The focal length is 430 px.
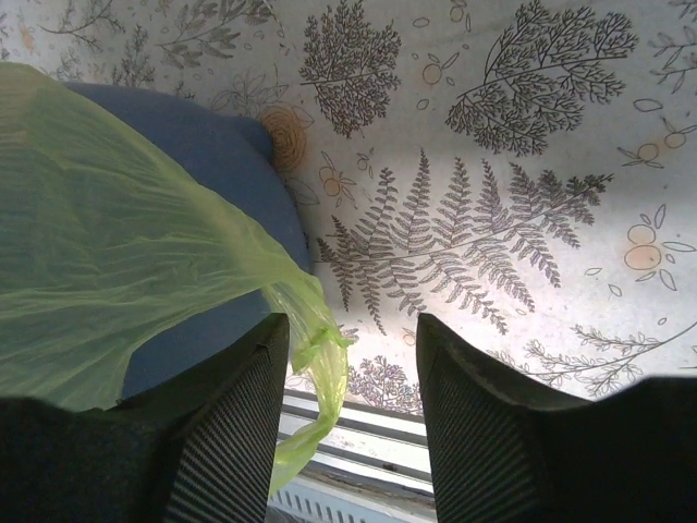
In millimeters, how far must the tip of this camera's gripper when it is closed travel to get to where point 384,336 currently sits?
115

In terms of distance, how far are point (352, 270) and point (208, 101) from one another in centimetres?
14.2

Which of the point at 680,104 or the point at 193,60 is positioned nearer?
the point at 680,104

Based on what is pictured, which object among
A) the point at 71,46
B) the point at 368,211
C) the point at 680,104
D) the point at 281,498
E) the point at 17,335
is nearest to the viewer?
the point at 17,335

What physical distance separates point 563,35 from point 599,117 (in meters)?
0.035

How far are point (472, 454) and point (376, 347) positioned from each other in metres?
0.190

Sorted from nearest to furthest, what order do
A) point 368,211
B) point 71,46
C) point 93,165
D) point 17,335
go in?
1. point 17,335
2. point 93,165
3. point 368,211
4. point 71,46

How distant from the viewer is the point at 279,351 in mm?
131

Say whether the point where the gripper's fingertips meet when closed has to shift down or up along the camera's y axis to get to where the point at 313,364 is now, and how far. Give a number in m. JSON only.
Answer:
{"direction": "down", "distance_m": 0.029}

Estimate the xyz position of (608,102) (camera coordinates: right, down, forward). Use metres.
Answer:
(0.102, -0.065, 0.165)

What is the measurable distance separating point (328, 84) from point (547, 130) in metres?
0.112

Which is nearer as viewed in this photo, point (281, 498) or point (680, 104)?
point (680, 104)

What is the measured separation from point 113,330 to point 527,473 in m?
0.094

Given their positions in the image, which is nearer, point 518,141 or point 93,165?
point 93,165

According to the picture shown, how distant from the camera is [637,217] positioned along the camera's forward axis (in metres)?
0.173

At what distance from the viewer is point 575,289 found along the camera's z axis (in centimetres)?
19.4

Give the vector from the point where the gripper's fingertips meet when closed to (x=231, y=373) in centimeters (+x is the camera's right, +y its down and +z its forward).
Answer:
(-2.5, 0.4, -5.9)

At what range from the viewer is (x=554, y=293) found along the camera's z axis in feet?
0.655

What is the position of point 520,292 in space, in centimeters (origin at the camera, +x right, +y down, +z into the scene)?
(8.4, 1.2, 20.8)

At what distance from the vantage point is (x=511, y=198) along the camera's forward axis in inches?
7.70

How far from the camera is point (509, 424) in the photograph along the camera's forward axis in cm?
5.9

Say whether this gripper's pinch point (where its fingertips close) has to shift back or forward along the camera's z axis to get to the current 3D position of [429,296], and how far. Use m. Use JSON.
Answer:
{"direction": "forward", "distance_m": 0.086}

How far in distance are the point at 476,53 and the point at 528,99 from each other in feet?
0.100

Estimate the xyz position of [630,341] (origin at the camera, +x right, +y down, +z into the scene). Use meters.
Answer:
(0.127, 0.034, 0.190)

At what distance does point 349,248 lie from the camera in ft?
0.826

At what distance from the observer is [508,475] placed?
0.060 metres

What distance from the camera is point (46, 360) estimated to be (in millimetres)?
88
